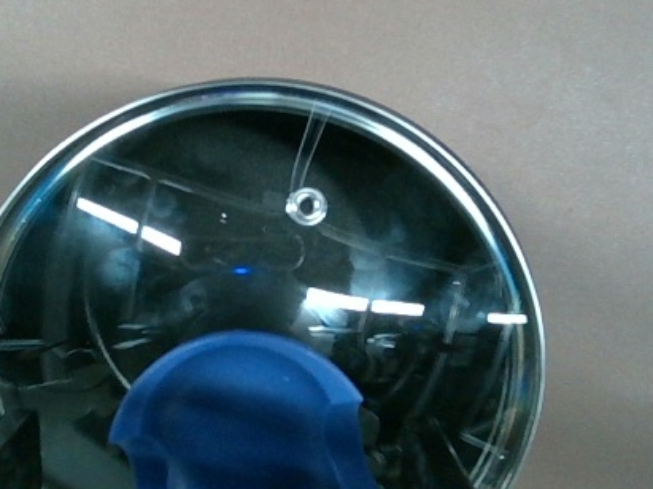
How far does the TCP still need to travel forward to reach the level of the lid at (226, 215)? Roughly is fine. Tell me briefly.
Something like 0.04 m.

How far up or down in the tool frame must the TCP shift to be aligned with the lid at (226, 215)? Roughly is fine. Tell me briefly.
It's 0.06 m up in the gripper's frame.

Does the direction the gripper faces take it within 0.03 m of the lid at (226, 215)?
no

